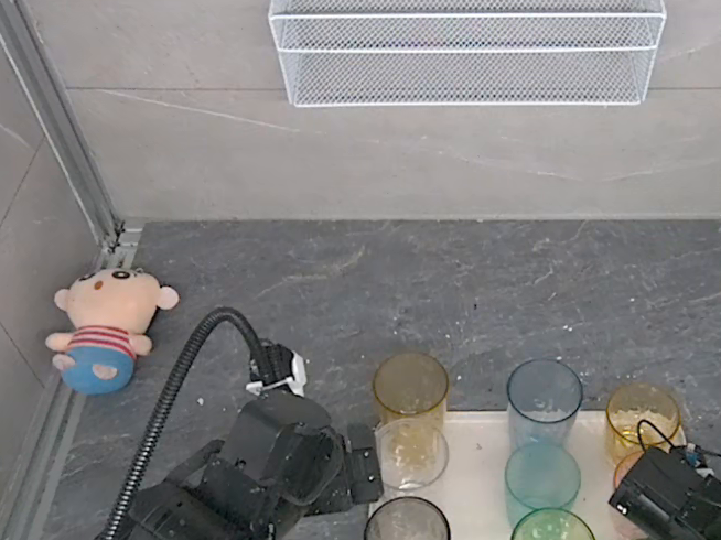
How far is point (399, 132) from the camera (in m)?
1.155
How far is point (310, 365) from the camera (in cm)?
107.1
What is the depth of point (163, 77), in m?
1.074
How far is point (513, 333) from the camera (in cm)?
110.7
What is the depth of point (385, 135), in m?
1.152
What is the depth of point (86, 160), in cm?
116.0
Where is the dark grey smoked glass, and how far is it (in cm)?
(418, 529), 76.7 cm
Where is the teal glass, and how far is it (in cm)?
(536, 476), 96.3 cm
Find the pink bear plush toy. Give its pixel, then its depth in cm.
(111, 312), 103.8 cm
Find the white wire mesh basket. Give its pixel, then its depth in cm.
(585, 39), 90.5 cm
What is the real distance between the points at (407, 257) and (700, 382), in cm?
45.3
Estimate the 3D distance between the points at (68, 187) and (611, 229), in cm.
80.8
